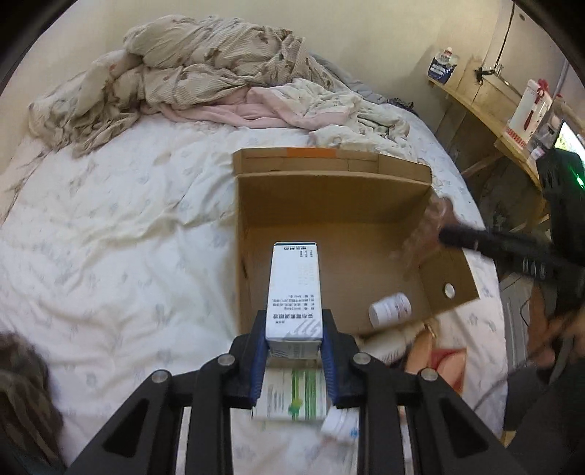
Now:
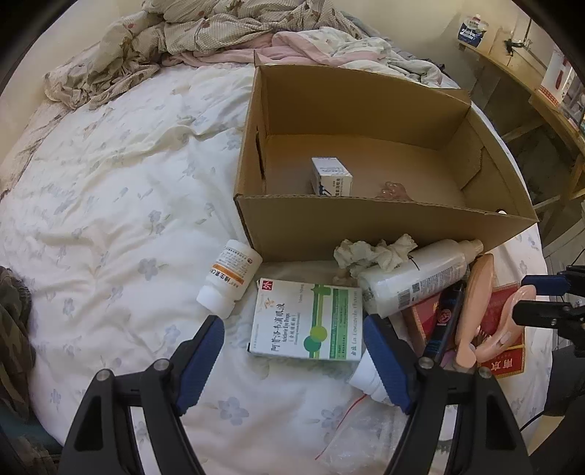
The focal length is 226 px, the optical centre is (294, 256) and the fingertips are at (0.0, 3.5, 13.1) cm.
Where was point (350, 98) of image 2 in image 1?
[319, 195]
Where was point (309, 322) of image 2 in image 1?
[290, 396]
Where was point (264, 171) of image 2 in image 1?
[247, 269]
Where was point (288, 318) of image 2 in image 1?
[276, 394]
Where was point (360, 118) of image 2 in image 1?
[328, 209]
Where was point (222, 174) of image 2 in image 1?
[213, 274]
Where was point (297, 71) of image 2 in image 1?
[272, 179]
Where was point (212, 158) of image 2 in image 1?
[202, 256]
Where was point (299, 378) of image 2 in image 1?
[287, 429]
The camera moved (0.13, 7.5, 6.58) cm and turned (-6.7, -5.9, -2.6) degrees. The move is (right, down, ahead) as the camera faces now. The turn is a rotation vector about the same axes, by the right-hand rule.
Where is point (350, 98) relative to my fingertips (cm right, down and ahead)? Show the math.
Same point in image 1: (319, 195)
Lens distortion: too large to triangulate
Depth by eye ≈ 21.0 cm
Right of the camera ≈ 6.5 cm
Down from the camera ≈ -18.5 cm
From the fingertips = (right, down, depth) - fingertips = (6.5, -18.5, 21.0) - (0.0, 3.5, 13.1) = (6.5, -22.0, 7.9) cm
Would the fingertips close on that exact spot? no
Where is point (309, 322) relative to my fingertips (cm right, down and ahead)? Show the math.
Same point in image 1: (290, 396)
Lens distortion: too large to triangulate
Depth by eye ≈ 15.1 cm
Right of the camera = (x - centre x) * depth / focal length = (309 - 294) * 15.1 / 226 = 1.0 cm
Down from the camera = (y - centre y) * depth / focal length = (322 - 256) * 15.1 / 226 = 4.4 cm
From the fingertips = (right, down, depth) - fingertips = (1.0, 4.4, 15.1) - (0.0, 3.5, 13.1) = (1.0, 0.9, 2.0) cm
Would the fingertips close on that exact spot? no
